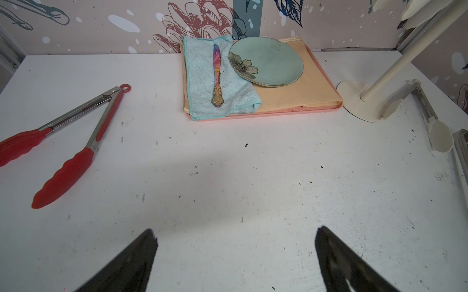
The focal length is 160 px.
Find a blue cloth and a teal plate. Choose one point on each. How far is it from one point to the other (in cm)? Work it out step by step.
Blue cloth: at (242, 101), depth ≈ 33.1 cm
Teal plate: at (264, 60), depth ≈ 45.3 cm
Gap across the image ≈ 15.1 cm
Depth gap = 45.3 − 33.1 = 12.2 cm
Straight-line distance = √(gap across the image² + depth gap²) = √(15.1² + 12.2²) = 19.4 cm
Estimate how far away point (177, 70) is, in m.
0.42
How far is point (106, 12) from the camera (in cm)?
39.0
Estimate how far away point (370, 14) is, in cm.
53.8
